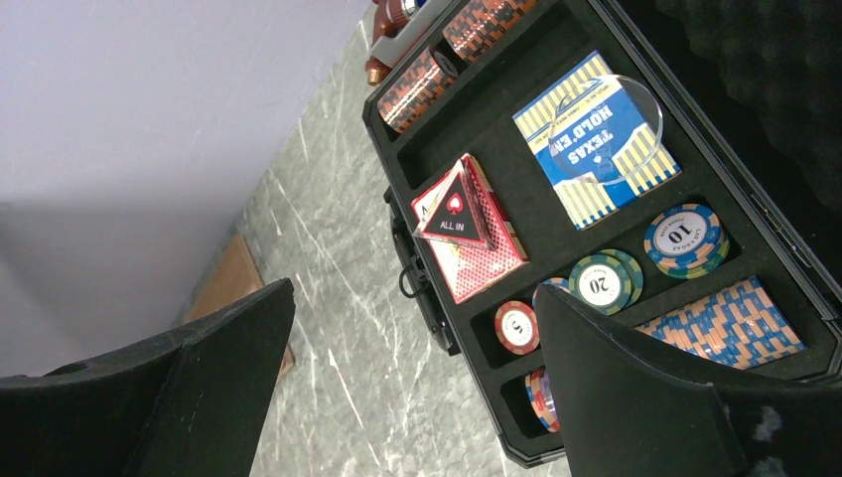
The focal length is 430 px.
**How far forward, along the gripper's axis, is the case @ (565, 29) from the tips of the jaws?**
Roughly 22 cm.

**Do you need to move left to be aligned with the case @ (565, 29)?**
no

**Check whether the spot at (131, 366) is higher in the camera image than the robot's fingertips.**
No.

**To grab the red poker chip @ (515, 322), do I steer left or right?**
For the red poker chip @ (515, 322), it's right.

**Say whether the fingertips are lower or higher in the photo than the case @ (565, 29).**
The fingertips are lower in the photo.

